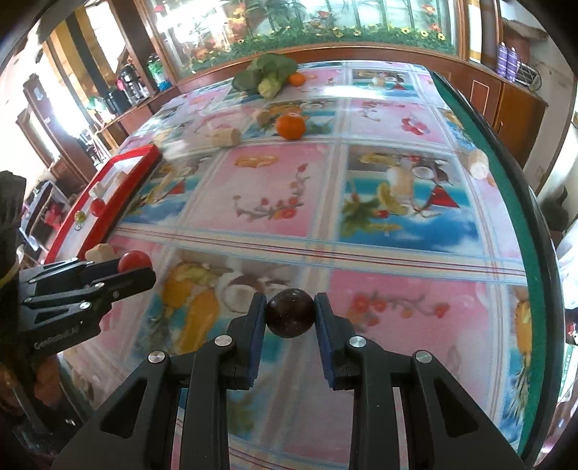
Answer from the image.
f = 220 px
How far off is the surface at (172, 351) from the surface at (417, 133) (inches)?
Roughly 13.0in.
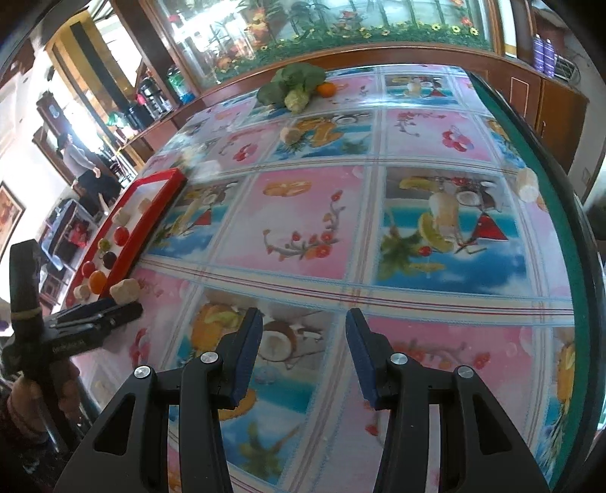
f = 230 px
How far off is the surface at (329, 349) from the surface at (125, 269) (inches)?
Roughly 10.7in.
